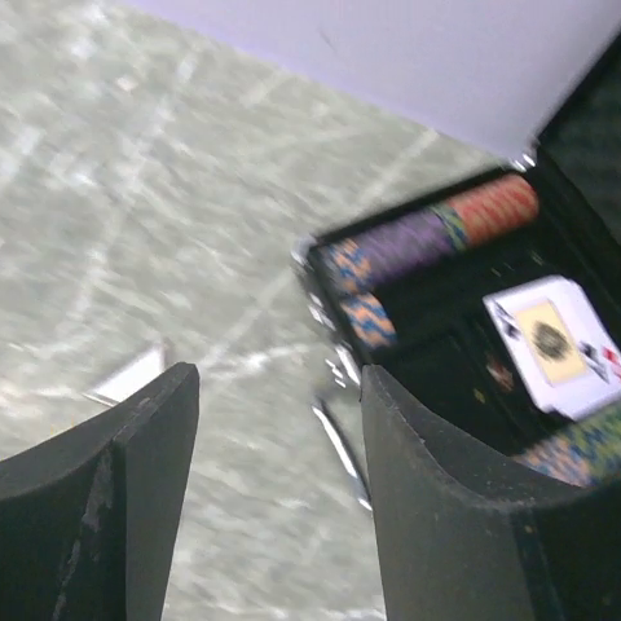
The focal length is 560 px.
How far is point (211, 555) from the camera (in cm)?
36.4
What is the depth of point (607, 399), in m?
0.392
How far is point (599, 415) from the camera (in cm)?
37.9
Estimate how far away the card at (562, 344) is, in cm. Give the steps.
Real span: about 10.1 cm
Edge pixels: (532, 282), (595, 409)
Span in pixels = sqrt((595 - 532)^2 + (409 - 282)^2) = 142 px
Distance from the camera = focal length * real span / span in pixels = 560 * 10.1 / 142 = 39.8 cm
